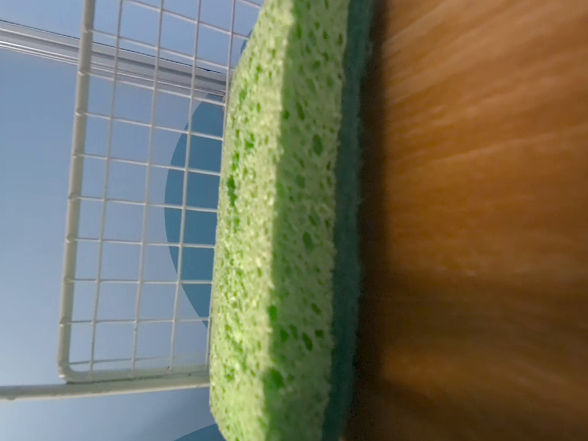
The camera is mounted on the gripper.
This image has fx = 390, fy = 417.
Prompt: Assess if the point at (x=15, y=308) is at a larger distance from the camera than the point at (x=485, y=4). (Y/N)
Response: Y

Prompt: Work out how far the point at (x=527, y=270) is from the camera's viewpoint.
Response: 0.056 metres

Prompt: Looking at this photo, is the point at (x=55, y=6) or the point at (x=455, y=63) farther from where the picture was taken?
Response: the point at (x=55, y=6)

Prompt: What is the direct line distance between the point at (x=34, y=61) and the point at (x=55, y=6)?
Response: 0.142 metres

